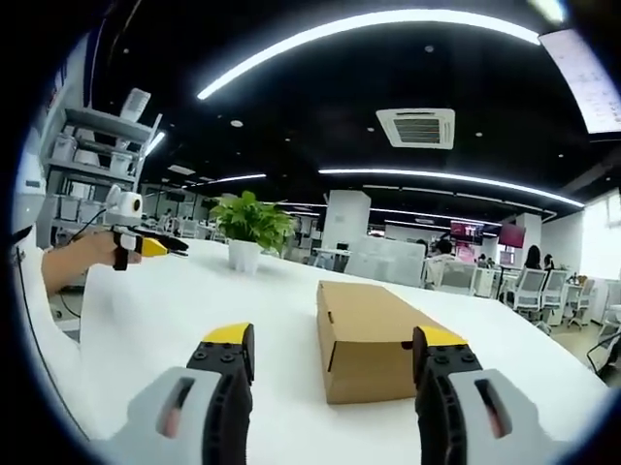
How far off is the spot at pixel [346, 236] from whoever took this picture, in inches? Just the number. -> 191.6
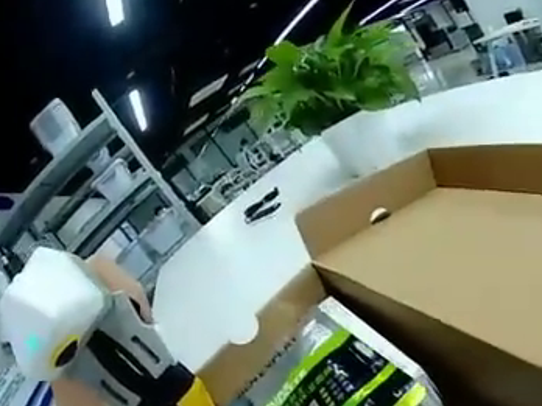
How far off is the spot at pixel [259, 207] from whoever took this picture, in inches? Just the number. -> 41.3
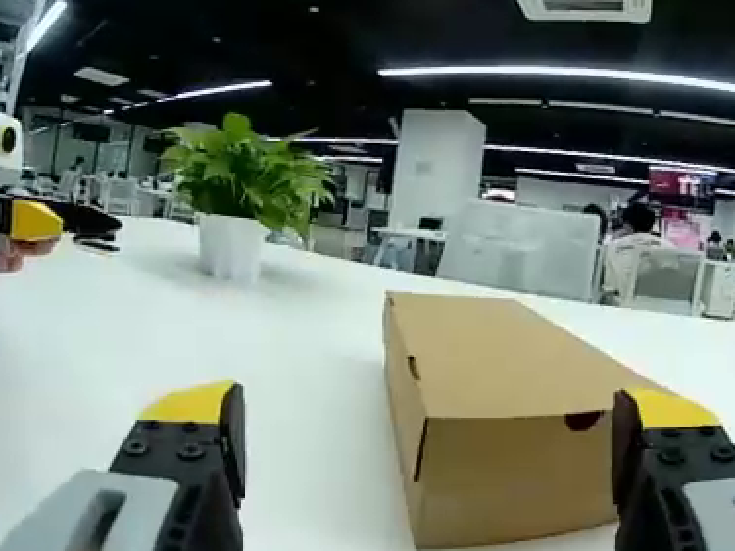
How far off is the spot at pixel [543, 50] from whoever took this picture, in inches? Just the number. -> 117.0
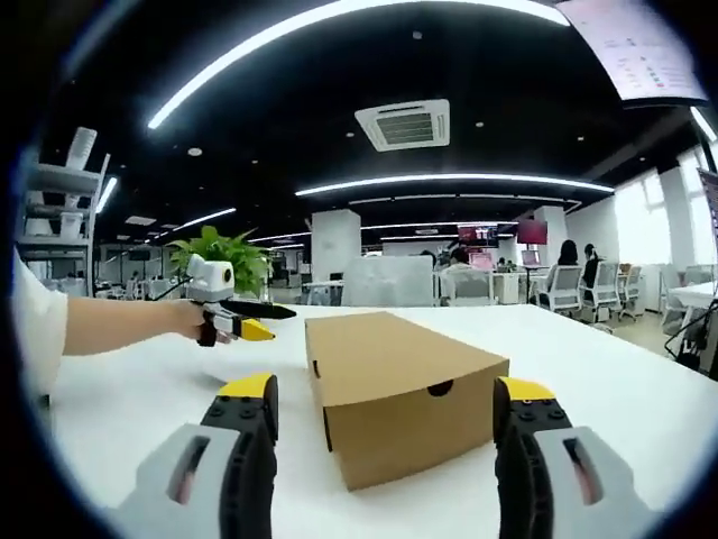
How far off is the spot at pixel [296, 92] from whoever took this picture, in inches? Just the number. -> 71.5
